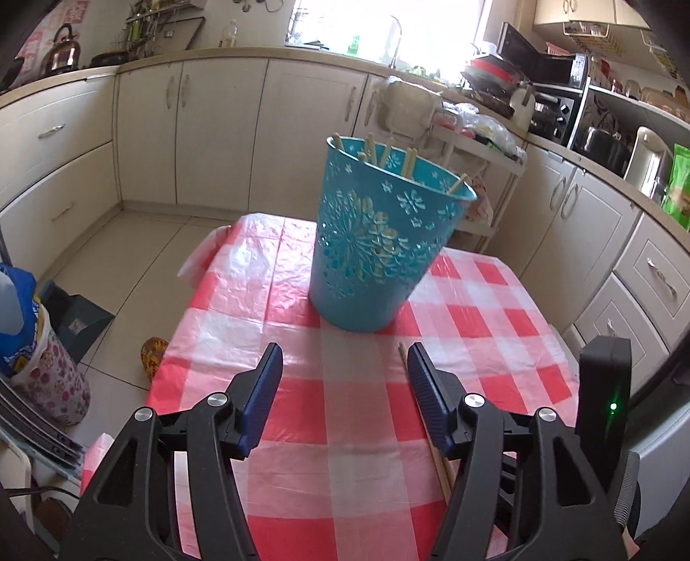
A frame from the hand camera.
Input: Estimate the camera's range to point (348, 188). (Unit: metres)
Output: 0.178 meters
Input: Guess how far point (280, 307) is from the lens. (Unit: metres)
Output: 0.260 meters
Input: distance camera point (237, 429)
(Unit: metres)
Output: 0.067 meters
